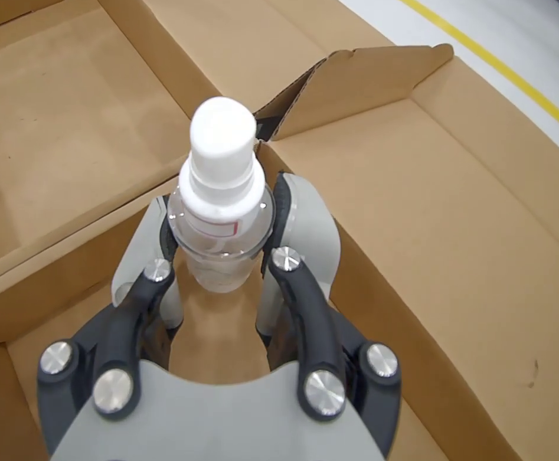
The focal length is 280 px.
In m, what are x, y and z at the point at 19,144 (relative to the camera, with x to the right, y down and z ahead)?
(-0.227, -0.073, 0.203)

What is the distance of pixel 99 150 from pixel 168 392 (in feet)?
0.74

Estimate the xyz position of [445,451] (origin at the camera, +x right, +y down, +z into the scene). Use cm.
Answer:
(10.6, 14.2, 20.1)

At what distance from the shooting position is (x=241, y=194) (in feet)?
0.26

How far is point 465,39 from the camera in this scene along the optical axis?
1.43 metres

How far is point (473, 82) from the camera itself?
11.18 inches

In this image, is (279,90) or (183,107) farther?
(183,107)

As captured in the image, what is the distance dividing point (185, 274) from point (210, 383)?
7.2cm

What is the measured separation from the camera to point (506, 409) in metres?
0.15

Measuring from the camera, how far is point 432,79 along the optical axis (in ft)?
0.94

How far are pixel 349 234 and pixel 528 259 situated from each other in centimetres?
16.5

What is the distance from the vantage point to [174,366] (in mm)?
185

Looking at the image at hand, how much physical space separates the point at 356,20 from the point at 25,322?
44.2 centimetres

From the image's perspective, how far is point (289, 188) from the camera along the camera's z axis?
11.0 centimetres

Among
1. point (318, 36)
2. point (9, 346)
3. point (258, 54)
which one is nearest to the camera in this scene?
point (9, 346)

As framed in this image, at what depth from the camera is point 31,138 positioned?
20.6 centimetres

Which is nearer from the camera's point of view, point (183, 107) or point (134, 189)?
point (134, 189)

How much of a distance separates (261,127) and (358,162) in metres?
0.07

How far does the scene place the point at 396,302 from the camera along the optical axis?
16.1 cm

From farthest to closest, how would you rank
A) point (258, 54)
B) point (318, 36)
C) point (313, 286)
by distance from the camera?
1. point (318, 36)
2. point (258, 54)
3. point (313, 286)

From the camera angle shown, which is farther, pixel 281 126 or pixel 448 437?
pixel 448 437

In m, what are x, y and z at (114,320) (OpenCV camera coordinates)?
(-0.043, 0.024, 0.070)

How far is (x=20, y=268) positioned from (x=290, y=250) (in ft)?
0.45
